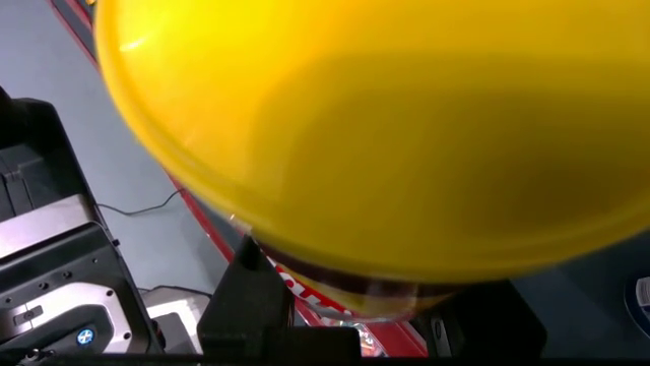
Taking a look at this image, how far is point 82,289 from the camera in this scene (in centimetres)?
48.1

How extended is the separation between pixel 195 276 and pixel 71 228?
0.756 meters

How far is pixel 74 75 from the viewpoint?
1.530 m

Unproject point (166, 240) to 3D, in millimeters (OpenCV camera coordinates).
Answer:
(-586, 209, 1234)

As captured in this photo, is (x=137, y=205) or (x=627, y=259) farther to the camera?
(x=137, y=205)

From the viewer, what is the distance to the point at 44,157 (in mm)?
497

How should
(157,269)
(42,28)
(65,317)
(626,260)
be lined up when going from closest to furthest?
(626,260), (65,317), (157,269), (42,28)

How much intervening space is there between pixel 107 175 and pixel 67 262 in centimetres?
99.1

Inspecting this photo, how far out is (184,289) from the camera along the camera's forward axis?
3.824ft

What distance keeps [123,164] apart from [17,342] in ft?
3.432

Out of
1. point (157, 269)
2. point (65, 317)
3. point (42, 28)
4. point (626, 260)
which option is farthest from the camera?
point (42, 28)

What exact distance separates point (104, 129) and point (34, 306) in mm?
1174

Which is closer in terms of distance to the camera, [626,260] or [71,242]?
[626,260]

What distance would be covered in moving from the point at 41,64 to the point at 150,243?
3.527 feet

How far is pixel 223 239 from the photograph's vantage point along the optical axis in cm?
112.1

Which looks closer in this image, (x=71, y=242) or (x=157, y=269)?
(x=71, y=242)

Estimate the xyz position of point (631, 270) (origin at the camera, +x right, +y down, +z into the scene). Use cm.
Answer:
(27.4, 7.7, 29.8)

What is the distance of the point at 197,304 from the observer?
3.705ft

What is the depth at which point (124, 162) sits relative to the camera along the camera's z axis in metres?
1.355

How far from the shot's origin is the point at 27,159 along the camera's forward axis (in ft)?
1.605

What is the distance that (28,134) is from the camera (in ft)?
1.637

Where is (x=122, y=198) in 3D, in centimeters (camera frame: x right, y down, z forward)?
(-78.4, 5.7, 129.1)

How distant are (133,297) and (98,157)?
1105 millimetres
